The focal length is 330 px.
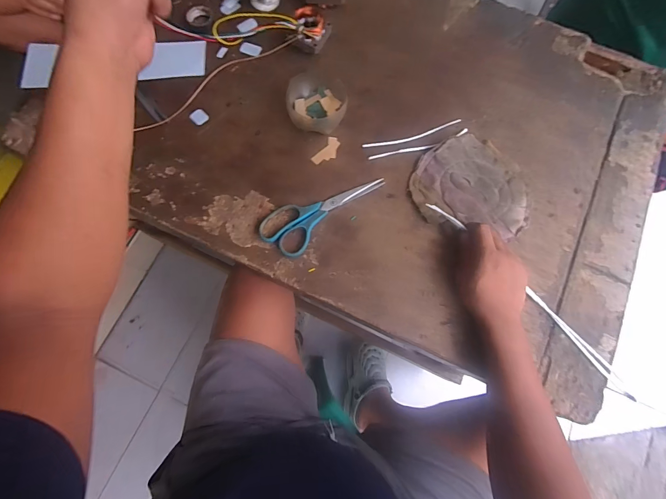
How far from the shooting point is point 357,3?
0.617 metres

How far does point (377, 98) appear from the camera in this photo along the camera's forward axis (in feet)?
1.848

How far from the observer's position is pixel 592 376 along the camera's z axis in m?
0.459

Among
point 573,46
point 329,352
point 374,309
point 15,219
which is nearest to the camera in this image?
point 15,219

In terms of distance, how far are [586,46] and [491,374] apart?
24.86 inches

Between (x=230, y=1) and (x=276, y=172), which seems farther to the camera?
(x=230, y=1)

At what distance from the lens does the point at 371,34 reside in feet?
1.946

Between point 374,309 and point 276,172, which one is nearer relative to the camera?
point 374,309

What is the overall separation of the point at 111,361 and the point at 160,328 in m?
0.177

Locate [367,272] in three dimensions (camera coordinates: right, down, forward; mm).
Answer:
(50, 33, 488)

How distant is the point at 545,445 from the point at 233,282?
0.498 m

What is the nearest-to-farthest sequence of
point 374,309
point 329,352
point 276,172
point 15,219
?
point 15,219 → point 374,309 → point 276,172 → point 329,352

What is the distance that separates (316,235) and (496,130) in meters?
0.350

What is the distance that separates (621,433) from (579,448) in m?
0.153

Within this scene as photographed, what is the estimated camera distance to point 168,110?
21.60 inches

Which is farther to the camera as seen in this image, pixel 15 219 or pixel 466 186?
pixel 466 186

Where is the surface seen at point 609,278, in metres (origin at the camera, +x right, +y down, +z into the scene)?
(0.410, 0.043, 0.497)

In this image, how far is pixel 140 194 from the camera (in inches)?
20.19

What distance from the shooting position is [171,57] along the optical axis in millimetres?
567

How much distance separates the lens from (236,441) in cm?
47.3

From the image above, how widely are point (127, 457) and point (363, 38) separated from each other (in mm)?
1260

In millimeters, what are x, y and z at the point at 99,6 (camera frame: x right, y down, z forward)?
(-176, -184, 253)

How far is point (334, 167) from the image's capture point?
1.753 ft
